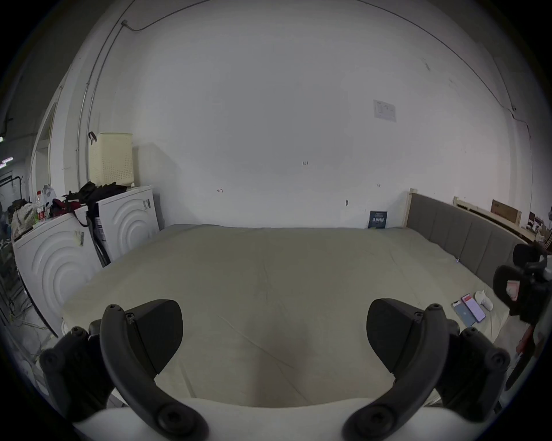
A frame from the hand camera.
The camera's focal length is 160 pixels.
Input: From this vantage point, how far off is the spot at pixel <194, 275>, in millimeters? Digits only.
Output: 606
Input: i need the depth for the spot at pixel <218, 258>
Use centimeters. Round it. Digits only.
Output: 75
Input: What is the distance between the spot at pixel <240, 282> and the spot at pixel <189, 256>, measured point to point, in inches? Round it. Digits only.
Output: 14
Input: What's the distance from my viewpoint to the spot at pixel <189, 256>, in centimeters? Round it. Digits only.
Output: 75
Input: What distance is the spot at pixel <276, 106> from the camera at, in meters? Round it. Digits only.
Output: 1.00
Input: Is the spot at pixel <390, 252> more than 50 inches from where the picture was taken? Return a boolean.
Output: False
